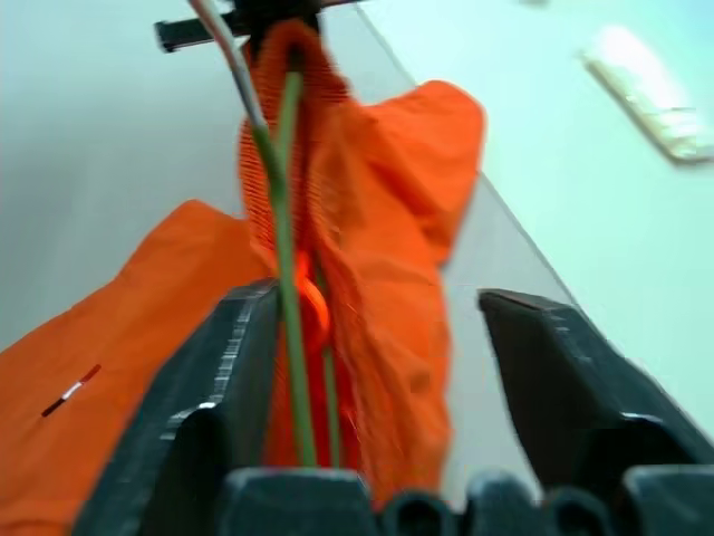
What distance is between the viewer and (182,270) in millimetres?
269

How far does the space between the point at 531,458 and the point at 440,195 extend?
255 millimetres

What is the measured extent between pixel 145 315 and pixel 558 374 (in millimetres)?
238

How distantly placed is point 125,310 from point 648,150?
1.653 ft

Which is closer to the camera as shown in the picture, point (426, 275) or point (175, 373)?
point (175, 373)

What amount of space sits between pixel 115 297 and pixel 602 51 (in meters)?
0.55

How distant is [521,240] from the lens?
0.36 m

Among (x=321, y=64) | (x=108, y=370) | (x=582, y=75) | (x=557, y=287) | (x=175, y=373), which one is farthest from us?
(x=582, y=75)

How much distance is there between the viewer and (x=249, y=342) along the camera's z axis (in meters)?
0.07

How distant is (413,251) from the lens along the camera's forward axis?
285mm

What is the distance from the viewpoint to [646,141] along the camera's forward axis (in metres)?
0.46

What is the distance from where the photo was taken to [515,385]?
8.4cm

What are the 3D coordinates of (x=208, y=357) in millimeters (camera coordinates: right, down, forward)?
(-21, 14, 66)

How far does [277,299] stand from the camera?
0.10m

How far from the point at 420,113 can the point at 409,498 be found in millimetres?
341

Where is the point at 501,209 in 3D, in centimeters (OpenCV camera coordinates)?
(12.6, -4.9, 37.0)

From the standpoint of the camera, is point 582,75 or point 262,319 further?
point 582,75

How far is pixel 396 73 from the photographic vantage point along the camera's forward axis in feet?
1.40

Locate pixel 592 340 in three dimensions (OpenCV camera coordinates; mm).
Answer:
(38, 11, 69)

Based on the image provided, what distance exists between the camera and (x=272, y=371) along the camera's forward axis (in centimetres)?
8.5

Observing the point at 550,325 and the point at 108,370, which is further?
the point at 108,370

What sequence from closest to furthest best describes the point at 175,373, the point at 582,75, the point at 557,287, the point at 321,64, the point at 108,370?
the point at 175,373 → the point at 321,64 → the point at 108,370 → the point at 557,287 → the point at 582,75

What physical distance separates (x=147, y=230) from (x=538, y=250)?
296mm
